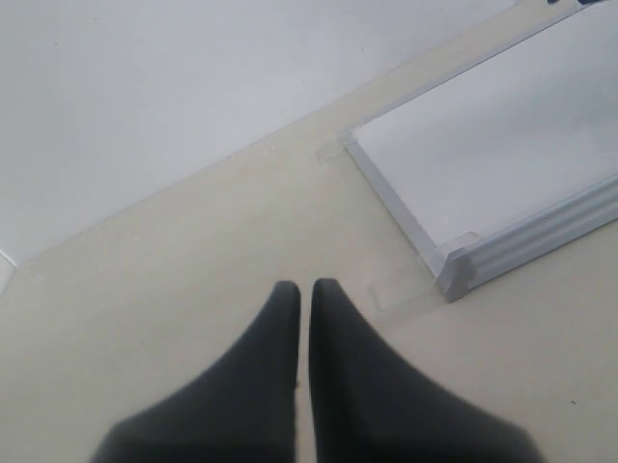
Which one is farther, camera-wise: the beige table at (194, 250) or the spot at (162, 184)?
spot at (162, 184)
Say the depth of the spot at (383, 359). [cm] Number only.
8.0
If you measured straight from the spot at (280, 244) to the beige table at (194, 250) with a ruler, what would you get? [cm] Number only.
12.1
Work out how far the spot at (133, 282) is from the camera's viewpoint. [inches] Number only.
21.4
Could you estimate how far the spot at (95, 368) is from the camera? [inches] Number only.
17.8
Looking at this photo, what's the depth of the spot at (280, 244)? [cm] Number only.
47.1
